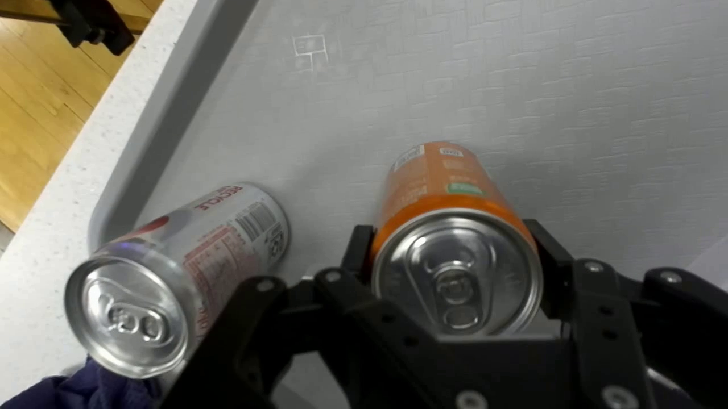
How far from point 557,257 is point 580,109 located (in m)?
0.10

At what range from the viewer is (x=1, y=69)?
1257 millimetres

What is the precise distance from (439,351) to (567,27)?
180 mm

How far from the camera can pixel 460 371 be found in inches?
2.91

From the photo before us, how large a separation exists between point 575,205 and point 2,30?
162.5cm

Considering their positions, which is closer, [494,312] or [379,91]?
[494,312]

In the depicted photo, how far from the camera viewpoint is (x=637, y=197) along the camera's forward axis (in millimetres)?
214

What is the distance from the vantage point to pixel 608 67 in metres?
0.20

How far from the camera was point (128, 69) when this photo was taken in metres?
0.25

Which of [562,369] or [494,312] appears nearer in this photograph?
[562,369]

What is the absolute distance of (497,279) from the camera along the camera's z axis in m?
0.14

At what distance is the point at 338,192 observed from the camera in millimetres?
243

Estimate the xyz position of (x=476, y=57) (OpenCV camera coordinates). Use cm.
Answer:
(5.4, -7.1, 20.8)

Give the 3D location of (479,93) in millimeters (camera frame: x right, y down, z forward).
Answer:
(57, -54, 212)

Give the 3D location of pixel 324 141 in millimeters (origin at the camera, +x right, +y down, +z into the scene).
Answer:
(-25, -33, 235)

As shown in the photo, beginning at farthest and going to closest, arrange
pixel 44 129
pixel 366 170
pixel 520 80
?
1. pixel 44 129
2. pixel 366 170
3. pixel 520 80

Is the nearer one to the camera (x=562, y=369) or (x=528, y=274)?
(x=562, y=369)

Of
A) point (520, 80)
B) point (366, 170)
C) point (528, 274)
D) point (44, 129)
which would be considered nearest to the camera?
point (528, 274)

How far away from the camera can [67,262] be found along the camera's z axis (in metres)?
0.30

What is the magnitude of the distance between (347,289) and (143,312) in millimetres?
94

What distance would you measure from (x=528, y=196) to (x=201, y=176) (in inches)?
7.57

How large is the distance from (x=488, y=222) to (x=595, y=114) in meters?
0.11

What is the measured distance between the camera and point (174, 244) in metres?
0.17
